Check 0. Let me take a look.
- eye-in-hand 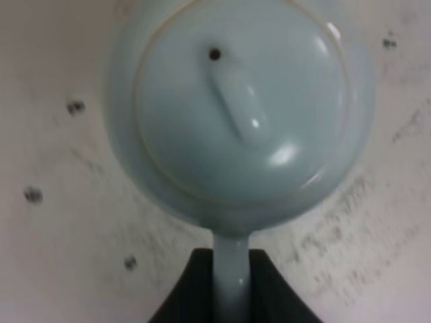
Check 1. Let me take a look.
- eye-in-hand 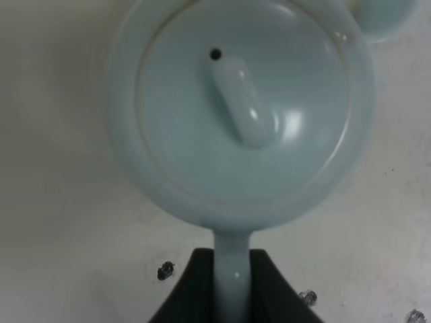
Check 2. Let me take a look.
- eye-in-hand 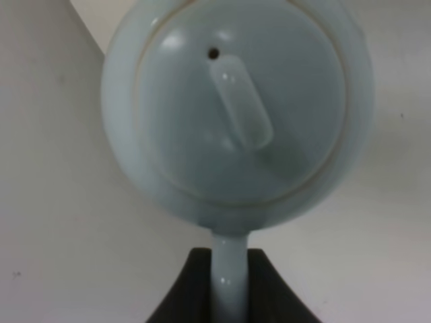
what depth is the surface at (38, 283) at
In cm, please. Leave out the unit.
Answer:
29.0
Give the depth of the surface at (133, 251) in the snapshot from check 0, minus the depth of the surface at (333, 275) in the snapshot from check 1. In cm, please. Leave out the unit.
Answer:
4.6
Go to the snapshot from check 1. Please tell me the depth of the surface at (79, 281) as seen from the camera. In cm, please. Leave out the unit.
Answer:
25.0
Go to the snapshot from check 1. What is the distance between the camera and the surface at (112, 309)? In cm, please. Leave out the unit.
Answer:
24.8
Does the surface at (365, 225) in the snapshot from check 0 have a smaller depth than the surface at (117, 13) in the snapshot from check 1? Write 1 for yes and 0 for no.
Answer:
0
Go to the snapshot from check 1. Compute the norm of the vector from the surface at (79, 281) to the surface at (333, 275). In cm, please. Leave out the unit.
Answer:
15.2
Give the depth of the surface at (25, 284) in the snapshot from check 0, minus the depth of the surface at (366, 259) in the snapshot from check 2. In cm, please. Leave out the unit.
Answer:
5.4
